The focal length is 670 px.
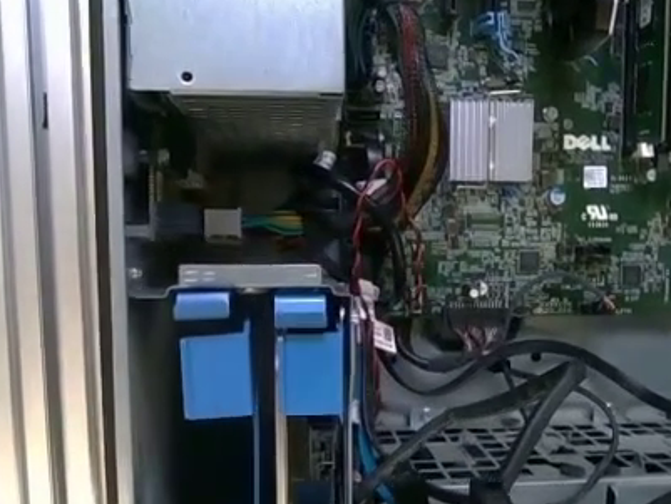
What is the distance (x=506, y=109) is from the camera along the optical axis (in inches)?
13.55

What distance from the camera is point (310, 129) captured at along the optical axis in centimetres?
25.9

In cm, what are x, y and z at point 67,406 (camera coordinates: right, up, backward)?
(-14.6, -8.4, -35.7)

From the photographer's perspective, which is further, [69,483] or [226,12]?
[69,483]

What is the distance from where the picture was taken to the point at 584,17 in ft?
0.96

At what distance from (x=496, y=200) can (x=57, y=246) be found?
0.769 ft

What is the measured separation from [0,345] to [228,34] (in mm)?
244

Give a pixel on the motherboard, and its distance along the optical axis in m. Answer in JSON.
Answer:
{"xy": [616, 178], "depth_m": 0.356}

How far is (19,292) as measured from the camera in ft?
1.17

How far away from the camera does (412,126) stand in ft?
0.93

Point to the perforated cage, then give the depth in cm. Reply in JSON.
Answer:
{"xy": [569, 444], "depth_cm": 32.3}

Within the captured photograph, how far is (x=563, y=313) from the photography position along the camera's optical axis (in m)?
0.36

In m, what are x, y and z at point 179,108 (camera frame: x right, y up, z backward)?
(-0.050, 0.046, -0.219)

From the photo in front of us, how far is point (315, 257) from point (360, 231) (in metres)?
0.02

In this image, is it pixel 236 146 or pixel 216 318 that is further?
pixel 236 146

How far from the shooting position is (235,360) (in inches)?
8.16

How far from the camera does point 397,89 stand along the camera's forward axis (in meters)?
0.34

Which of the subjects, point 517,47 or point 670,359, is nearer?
point 517,47

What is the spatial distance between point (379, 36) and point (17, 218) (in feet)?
0.69
